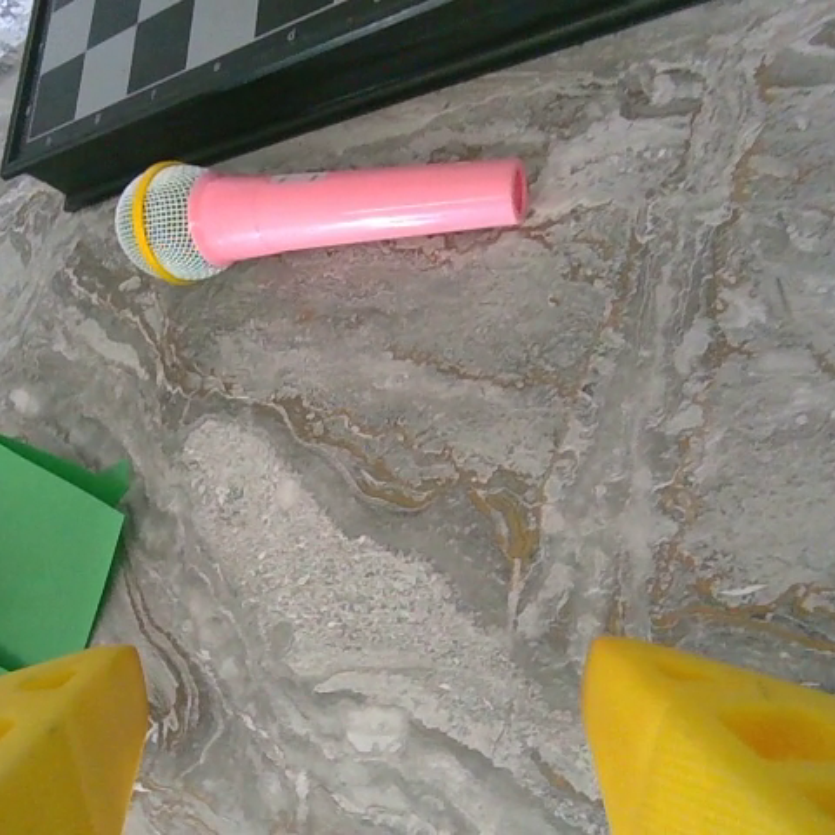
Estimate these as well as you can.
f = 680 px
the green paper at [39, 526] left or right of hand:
left
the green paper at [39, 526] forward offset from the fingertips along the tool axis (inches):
7.9
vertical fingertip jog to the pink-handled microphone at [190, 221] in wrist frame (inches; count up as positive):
1.1
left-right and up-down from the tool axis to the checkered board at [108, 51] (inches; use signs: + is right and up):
(-4.9, 3.7)
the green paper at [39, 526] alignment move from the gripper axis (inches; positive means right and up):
(-5.9, -4.4)
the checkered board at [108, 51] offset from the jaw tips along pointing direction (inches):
12.3
